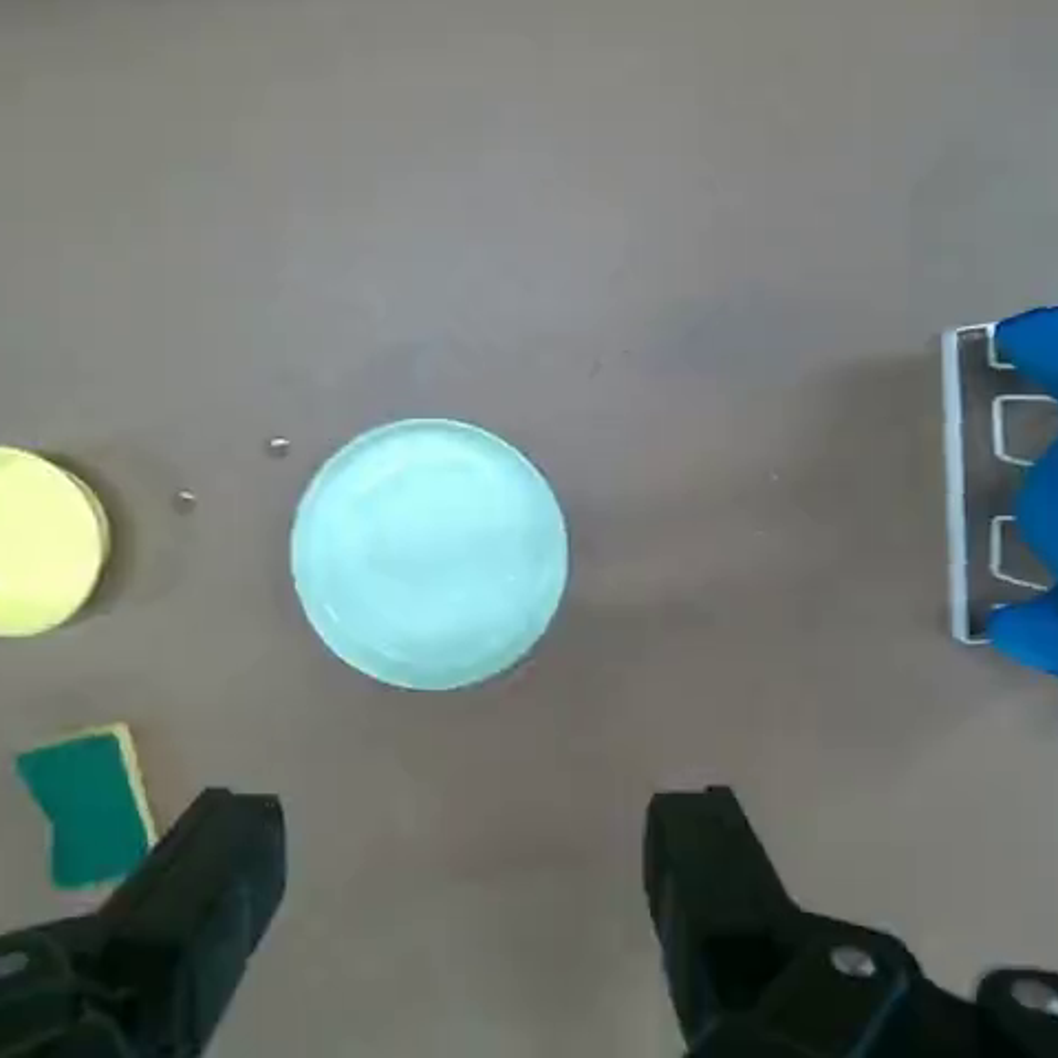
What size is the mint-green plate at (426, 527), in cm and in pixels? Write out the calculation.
Actual span ≈ 18.5 cm
Edge pixels: (292, 554), (567, 554)
Apparent span = 567 - 292 = 275 px
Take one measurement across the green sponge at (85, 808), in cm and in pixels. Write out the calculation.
Actual span ≈ 6.7 cm
Edge pixels: (50, 820), (142, 791)
Apparent span = √((142 - 50)² + (820 - 791)²) = 96 px
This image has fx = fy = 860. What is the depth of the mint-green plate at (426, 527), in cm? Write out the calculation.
Depth = focal length × actual span / apparent span = 860 × 18.5 / 275 = 57.9 cm
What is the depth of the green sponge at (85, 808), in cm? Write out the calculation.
Depth = focal length × actual span / apparent span = 860 × 6.7 / 96 = 60.0 cm
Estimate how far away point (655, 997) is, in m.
0.66
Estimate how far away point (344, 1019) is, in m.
0.64
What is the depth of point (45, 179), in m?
0.54
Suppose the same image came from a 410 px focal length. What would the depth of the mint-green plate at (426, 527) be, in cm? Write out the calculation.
Depth = focal length × actual span / apparent span = 410 × 18.5 / 275 = 27.6 cm
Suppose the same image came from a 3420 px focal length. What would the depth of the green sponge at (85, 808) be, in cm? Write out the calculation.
Depth = focal length × actual span / apparent span = 3420 × 6.7 / 96 = 238.7 cm
